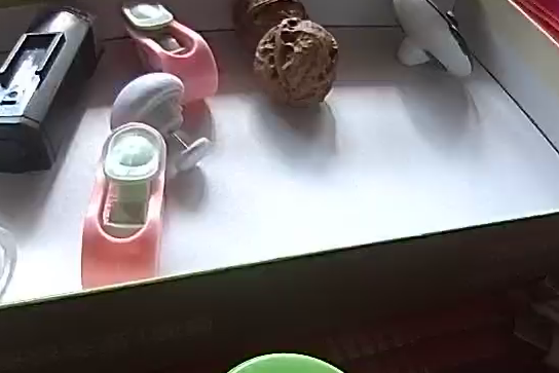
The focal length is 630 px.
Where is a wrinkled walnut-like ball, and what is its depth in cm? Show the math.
Pixel: (297, 54)
Endpoints: (254, 55), (335, 67)
Apparent size = sqrt((335 - 254)**2 + (67 - 55)**2) = 82 px
True size ~ 2.8 cm
Depth = focal length * true size / apparent size = 630 * 2.8 / 82 = 21.5 cm
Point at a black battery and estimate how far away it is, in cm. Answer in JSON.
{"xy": [29, 110], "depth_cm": 16.6}
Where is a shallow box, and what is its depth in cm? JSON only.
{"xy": [422, 185], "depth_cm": 20.5}
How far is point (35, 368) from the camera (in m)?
0.129
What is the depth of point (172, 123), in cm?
18.2
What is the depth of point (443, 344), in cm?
16.7
